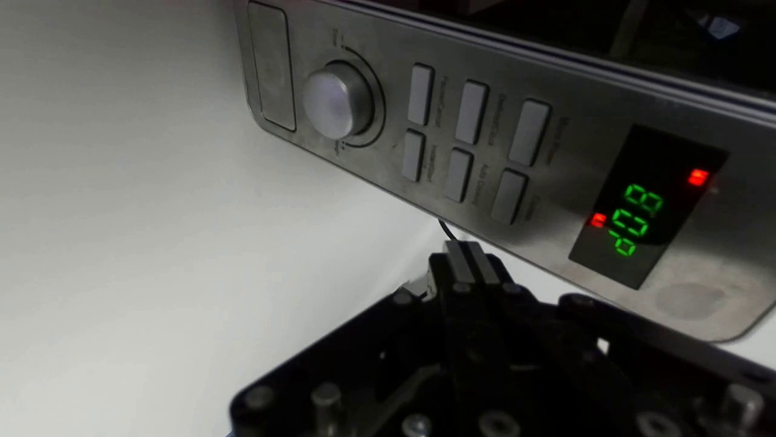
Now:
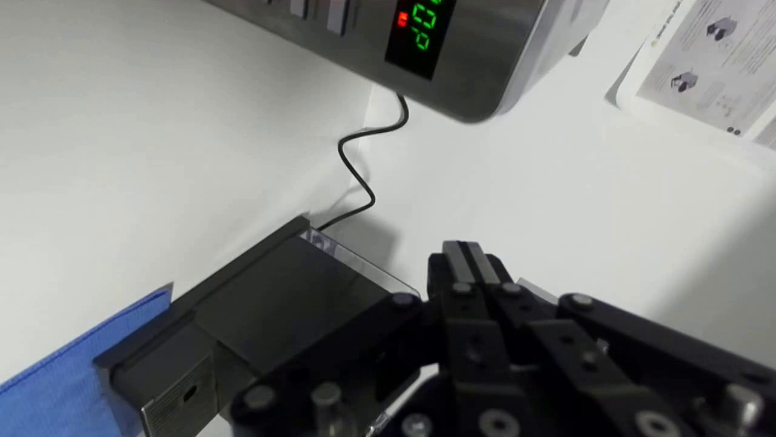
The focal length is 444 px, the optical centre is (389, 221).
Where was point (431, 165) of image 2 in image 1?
hidden
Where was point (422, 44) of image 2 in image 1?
[624, 249]
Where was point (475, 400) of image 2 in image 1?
on the gripper
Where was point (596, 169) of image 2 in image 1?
hidden
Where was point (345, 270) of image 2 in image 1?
hidden
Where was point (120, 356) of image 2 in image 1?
out of view
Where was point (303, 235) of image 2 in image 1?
hidden
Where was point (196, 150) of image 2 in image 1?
[311, 259]
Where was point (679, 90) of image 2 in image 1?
out of view
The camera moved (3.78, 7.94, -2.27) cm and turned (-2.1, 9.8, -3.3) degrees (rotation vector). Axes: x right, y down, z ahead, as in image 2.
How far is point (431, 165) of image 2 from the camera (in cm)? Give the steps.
In image 1: hidden, so can't triangulate
Estimated depth ≈ 70.0 cm
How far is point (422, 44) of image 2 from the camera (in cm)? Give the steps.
In image 1: (624, 249)
Lens distortion: small
Without the rotation = (624, 249) rotated by (2.1, -9.8, 3.3) degrees = (532, 242)
Parallax in y = 242 - 44 = 198 px
Pixels from centre = 242 - 221 = 21 px
Depth = (focal length * move down - pixels from centre * move ahead) / parallax = (444 * 7.94 - 21 * (-2.27)) / 198 = (3525.36 - (-47.67)) / 198 = 3573.03 / 198 = 18.0 cm
